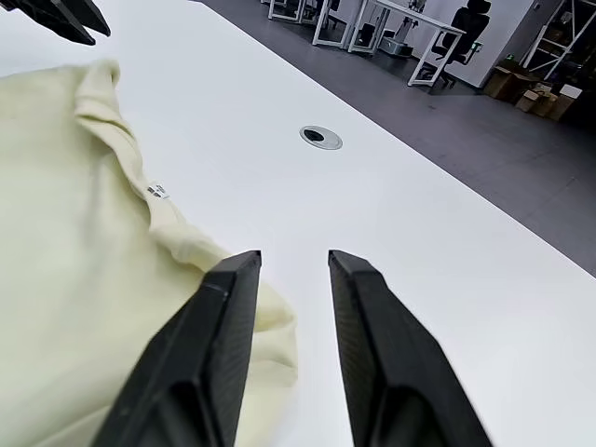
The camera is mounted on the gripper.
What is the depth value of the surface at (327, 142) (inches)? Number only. 14.1
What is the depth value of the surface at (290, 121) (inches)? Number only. 14.8
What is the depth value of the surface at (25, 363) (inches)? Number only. 4.7
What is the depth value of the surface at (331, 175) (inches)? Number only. 12.2
